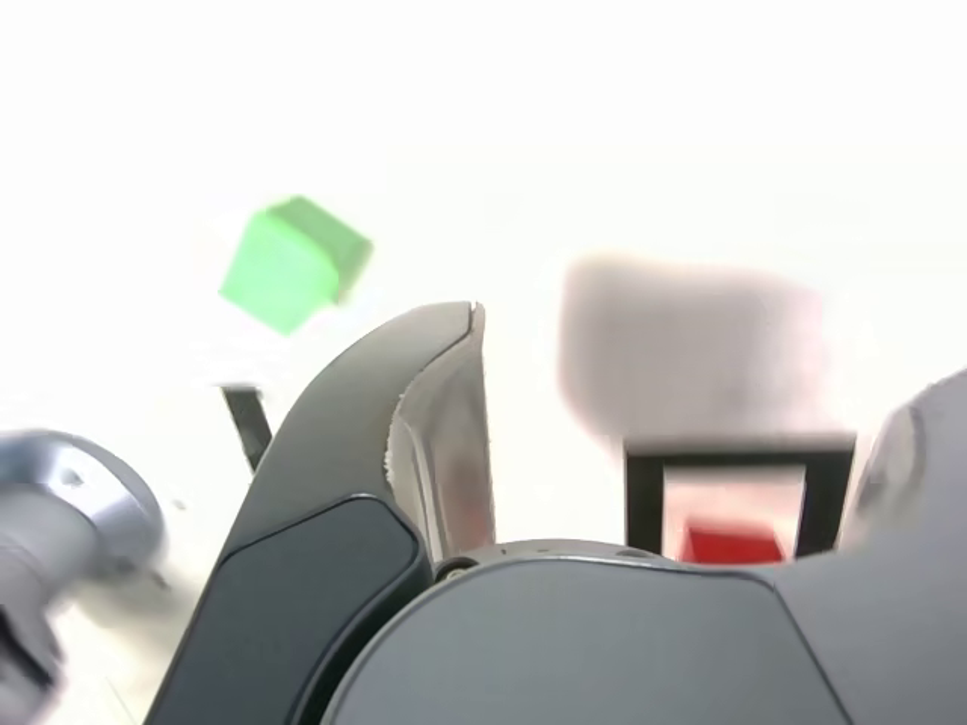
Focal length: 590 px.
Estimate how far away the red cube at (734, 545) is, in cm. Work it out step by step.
Physical span ≈ 4.5 cm
Edge pixels: (685, 542), (780, 549)
Apparent span = √((780 - 685)² + (549 - 542)²) = 95 px
Distance from the camera = focal length · physical span / apparent span = 590 · 4.5 / 95 = 27.9 cm
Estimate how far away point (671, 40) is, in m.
0.197
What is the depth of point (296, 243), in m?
0.208
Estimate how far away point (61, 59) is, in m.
0.228
